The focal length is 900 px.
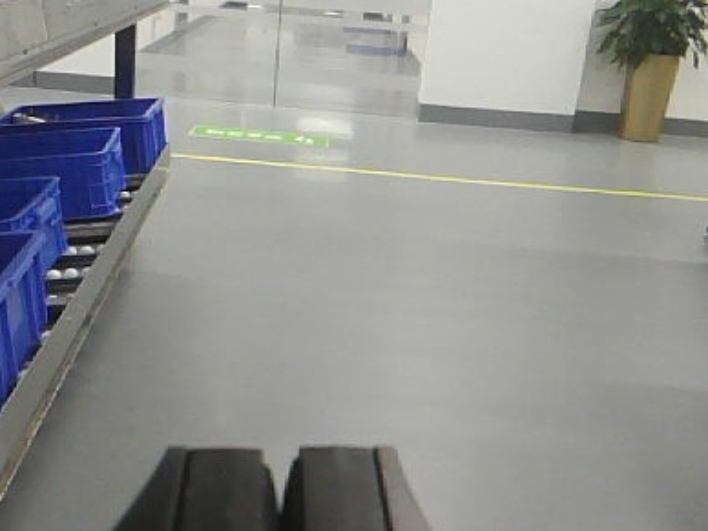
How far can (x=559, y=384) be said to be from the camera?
2385 millimetres

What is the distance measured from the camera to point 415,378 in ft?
7.623

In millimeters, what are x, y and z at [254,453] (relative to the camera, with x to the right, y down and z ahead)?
(-13, 24, 115)

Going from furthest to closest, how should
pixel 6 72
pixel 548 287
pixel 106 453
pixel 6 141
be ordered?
pixel 548 287 > pixel 6 141 > pixel 106 453 > pixel 6 72

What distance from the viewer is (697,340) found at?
2754mm

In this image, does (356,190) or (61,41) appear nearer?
(61,41)

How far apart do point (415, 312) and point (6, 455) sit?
1669 millimetres

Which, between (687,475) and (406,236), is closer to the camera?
(687,475)

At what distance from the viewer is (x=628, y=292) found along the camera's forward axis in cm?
308.3

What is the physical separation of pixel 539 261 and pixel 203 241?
1.203 metres

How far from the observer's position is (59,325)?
1.497 metres

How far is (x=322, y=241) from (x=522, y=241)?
78.6cm

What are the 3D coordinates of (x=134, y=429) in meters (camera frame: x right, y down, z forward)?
(-0.479, 0.361, 1.937)

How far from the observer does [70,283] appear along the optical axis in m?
1.748

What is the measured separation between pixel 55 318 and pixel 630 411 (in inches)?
55.89

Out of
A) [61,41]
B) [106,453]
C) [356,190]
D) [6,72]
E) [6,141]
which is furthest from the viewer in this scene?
[356,190]

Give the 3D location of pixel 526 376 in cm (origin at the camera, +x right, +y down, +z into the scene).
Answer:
(44.6, 29.0, 240.1)

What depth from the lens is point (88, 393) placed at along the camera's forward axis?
2.063 metres

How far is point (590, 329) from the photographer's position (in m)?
2.756

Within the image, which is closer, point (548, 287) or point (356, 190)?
point (548, 287)

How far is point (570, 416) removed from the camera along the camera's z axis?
87.70 inches

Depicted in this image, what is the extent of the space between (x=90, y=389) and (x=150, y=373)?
166 millimetres

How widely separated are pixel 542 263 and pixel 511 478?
1.453 meters
